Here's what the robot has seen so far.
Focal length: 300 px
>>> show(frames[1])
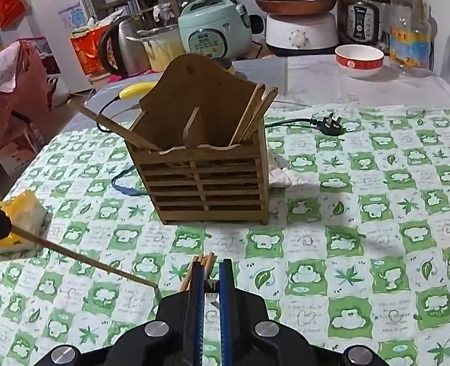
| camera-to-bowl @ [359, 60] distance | 58.2 centimeters. |
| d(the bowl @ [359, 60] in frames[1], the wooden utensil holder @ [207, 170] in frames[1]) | 48.8 centimeters. |
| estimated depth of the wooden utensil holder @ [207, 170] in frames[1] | 32.1 centimeters. |
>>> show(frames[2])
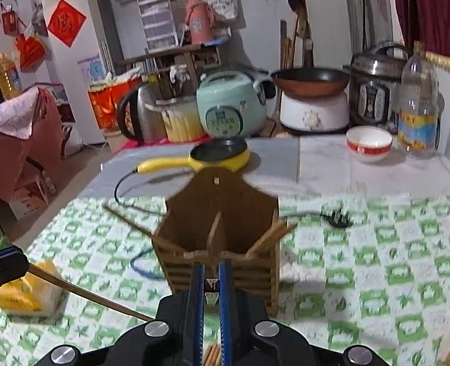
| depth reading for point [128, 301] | 42.4 centimeters. |
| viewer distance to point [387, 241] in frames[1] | 30.4 centimeters. |
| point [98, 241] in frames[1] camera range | 39.0 centimeters. |
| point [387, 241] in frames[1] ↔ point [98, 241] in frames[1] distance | 37.6 centimeters. |
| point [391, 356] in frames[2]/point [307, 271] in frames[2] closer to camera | Point [391, 356] in frames[2]. |
